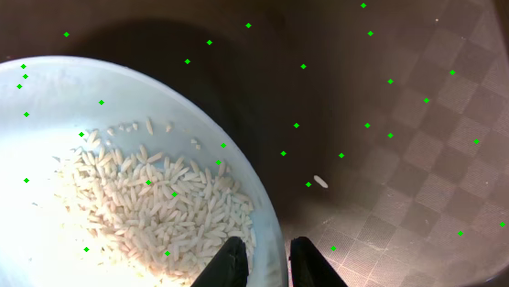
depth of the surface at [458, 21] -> From where the picture was taken, the surface at [458, 21] is about 10.7 cm away.
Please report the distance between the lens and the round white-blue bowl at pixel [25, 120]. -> In this image, the depth of the round white-blue bowl at pixel [25, 120] is roughly 9.9 cm.
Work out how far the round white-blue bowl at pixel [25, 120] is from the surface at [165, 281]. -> Straight-line distance, the round white-blue bowl at pixel [25, 120] to the surface at [165, 281]: 7.4 cm.
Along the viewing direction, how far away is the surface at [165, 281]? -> In camera coordinates, the surface at [165, 281] has a depth of 11.3 cm.
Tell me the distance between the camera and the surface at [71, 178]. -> From where the picture was taken, the surface at [71, 178] is about 11.3 cm away.
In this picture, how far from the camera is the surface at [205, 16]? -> The distance from the camera to the surface at [205, 16] is 11.8 cm.
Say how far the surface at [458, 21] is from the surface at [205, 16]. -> Going straight from the surface at [458, 21] to the surface at [205, 16] covers 9.6 cm.
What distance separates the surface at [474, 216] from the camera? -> The camera depth at the surface at [474, 216] is 11.3 cm.
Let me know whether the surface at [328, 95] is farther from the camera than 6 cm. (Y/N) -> Y
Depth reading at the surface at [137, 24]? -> The surface at [137, 24] has a depth from the camera of 12.1 cm.
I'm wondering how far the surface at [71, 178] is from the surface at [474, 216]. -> The 3D distance between the surface at [474, 216] and the surface at [71, 178] comes to 15.7 cm.
